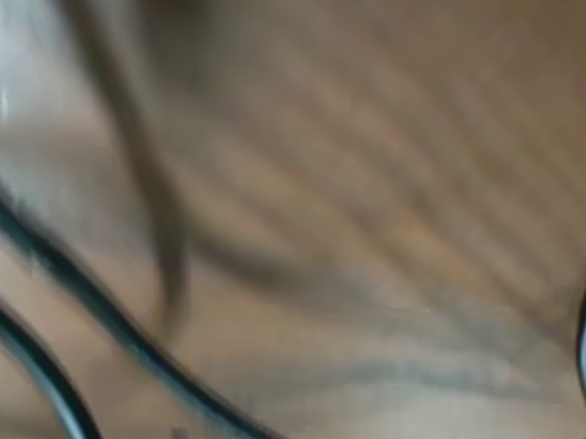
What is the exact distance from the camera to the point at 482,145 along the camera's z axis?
0.487 ft

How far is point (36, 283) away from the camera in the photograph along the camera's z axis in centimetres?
14.7

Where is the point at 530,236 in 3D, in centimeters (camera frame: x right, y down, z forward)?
(5.1, 0.4, 16.8)

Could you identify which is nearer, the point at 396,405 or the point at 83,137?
the point at 83,137

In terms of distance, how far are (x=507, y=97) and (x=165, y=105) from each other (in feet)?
0.20

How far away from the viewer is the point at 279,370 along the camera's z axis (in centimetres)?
17.9

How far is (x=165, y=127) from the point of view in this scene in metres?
0.13

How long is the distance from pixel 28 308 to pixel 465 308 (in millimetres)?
92

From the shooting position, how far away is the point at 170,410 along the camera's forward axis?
0.591 ft

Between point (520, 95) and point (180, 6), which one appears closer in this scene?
point (180, 6)

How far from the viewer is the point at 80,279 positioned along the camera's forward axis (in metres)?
0.15

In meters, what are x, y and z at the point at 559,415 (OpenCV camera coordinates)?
(0.076, 0.056, 0.222)

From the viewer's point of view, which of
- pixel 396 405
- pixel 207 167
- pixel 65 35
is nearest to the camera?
pixel 65 35

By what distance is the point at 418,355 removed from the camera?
7.38 inches

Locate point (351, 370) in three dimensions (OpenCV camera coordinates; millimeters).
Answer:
(14, 35, 185)

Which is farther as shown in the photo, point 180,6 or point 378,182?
point 378,182

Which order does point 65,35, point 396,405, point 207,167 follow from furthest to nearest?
point 396,405, point 207,167, point 65,35

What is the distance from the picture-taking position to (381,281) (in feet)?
0.55

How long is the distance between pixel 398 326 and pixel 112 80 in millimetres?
86

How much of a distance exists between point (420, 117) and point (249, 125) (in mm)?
30

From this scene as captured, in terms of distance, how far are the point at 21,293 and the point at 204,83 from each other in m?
0.05

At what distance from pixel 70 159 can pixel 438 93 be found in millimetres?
62

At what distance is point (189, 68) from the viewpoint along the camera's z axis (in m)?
0.13
